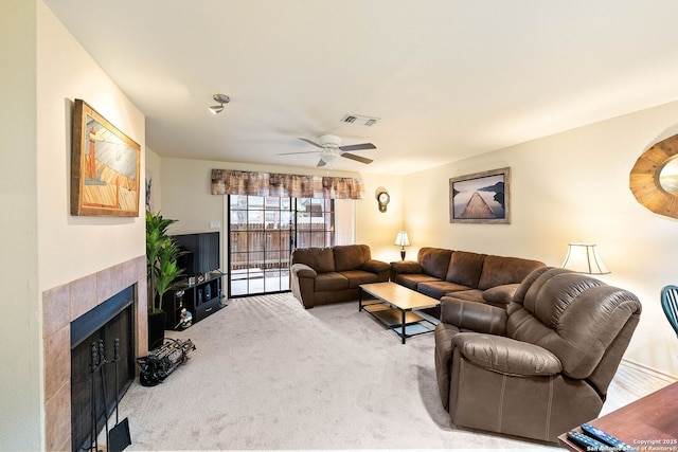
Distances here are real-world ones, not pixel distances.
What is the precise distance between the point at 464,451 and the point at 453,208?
369 centimetres

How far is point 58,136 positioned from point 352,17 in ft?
5.34

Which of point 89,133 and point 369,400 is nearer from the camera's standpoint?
point 89,133

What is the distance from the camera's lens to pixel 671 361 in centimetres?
237

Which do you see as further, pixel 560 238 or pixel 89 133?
pixel 560 238

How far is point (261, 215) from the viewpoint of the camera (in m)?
5.10

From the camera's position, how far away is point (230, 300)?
4.73 meters

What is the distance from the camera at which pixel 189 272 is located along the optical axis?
373 centimetres

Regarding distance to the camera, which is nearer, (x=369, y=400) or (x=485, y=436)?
(x=485, y=436)

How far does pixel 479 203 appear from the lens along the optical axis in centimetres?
419

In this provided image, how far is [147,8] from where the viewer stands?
1.33 meters

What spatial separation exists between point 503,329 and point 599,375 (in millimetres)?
711

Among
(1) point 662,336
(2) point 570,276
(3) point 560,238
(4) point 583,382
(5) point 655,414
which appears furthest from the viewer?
(3) point 560,238

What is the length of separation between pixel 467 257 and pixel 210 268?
399 cm

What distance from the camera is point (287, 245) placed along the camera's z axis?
5336 millimetres

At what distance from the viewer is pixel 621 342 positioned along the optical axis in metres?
1.50

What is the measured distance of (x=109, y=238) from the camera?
1.89m

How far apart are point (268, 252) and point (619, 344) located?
472cm

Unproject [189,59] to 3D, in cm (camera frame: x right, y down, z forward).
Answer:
(-98, -109, 176)

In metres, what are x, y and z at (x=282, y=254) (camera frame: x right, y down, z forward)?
(-1.12, 0.56, 5.30)

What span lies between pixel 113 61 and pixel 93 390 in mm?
2027

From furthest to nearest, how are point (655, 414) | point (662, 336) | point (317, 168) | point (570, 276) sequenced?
point (317, 168), point (662, 336), point (570, 276), point (655, 414)

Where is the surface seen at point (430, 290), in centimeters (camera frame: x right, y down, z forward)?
(132, 93, 387)
